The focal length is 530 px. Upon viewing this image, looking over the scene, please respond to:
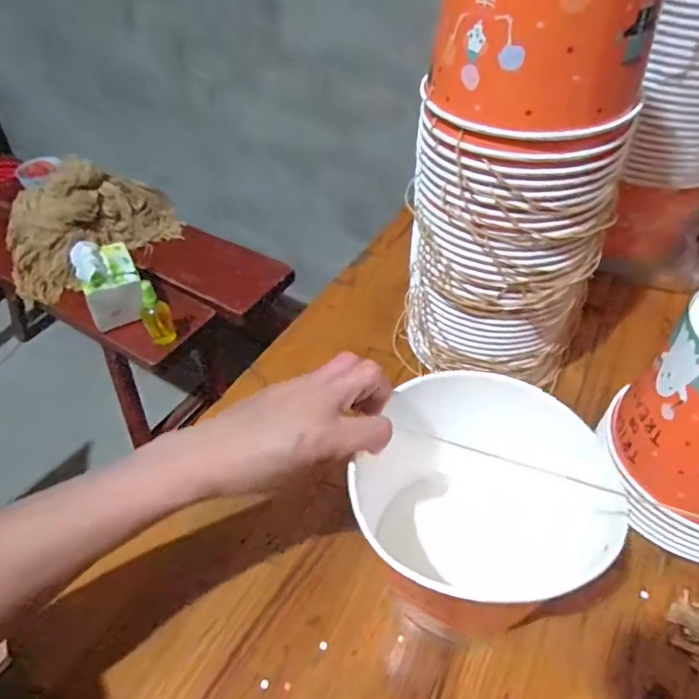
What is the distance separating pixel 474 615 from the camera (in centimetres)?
40.8

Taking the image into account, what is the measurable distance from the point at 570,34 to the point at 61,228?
993mm

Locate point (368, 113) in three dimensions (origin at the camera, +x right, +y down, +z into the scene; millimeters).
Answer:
(34, -432, 966)

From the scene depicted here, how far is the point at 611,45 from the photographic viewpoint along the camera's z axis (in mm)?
333

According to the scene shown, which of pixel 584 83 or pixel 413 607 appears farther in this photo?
pixel 413 607

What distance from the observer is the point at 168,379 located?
0.937 metres

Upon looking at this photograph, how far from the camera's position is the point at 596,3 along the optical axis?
314 mm

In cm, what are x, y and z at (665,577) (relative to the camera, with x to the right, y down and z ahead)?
(25.1, 18.1, 42.3)

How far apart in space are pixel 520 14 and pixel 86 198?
0.949 m

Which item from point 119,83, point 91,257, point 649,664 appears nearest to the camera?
point 649,664

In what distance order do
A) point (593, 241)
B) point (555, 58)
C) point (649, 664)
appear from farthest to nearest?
point (593, 241)
point (649, 664)
point (555, 58)

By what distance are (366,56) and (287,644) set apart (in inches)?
35.03

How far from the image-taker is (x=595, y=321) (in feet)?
2.026

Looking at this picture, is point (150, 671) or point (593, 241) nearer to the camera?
point (150, 671)

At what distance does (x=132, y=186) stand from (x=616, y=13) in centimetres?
99.1

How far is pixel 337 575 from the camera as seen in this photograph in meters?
0.432

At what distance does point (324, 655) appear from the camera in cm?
39.1

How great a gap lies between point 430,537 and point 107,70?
137.2cm

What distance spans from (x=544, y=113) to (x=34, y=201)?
3.166ft

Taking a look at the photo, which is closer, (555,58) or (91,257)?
(555,58)

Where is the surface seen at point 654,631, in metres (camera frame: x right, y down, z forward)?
(0.227, 0.210, 0.396)

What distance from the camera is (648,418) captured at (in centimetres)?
41.3

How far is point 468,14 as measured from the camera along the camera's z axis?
1.137ft
